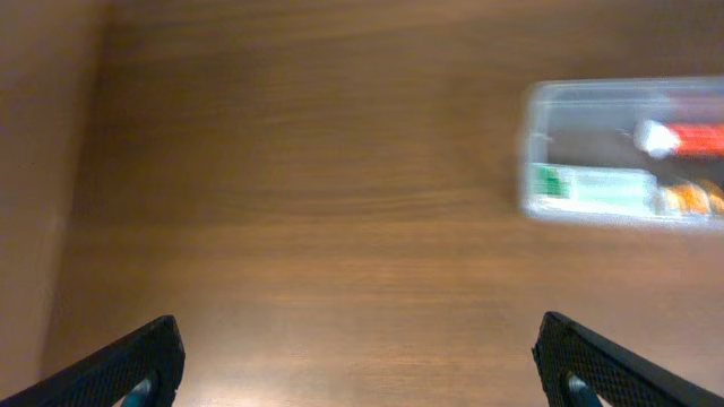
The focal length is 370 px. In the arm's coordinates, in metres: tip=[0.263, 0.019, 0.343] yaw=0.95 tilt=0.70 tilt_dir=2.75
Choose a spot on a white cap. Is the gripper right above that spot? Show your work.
White cap: pixel (657, 140)
Going straight down, the gripper lands at: (419, 298)
Error right in the image ≈ 0.260 m
Error up in the image ≈ 0.168 m
Image right, in the arm's axes = (cos(yaw), sin(yaw)) = (cos(0.95), sin(0.95)) = (0.582, 0.813)
Image up, in the arm's axes = (-sin(yaw), cos(yaw)) = (-0.813, 0.582)
Move = error right × image right + error up × image up = 0.260 × (0.582, 0.813) + 0.168 × (-0.813, 0.582) = (0.015, 0.309) m
Target = tip + move = (0.263, 0.019) + (0.015, 0.309) = (0.278, 0.328) m
Length of the move = √(0.015² + 0.309²) = 0.309 m
Lined up (within 0.02 m)? 0.309 ≥ 0.02, so no
